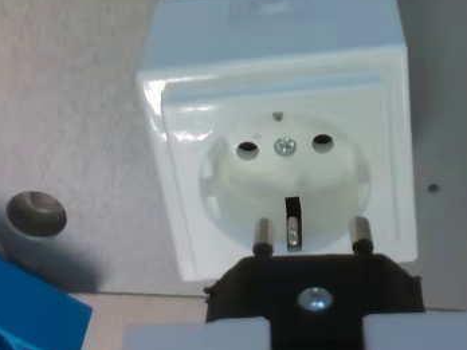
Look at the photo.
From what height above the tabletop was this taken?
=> About 8.1 inches
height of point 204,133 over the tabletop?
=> About 1.9 inches
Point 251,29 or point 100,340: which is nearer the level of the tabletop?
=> Point 100,340
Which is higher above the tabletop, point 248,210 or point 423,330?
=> Point 423,330
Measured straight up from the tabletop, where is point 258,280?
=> About 4.5 inches
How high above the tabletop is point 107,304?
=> About 0.0 inches
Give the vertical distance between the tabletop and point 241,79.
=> About 1.8 inches
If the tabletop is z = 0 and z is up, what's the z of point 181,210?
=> About 1.9 inches
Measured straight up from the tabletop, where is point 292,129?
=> About 1.3 inches
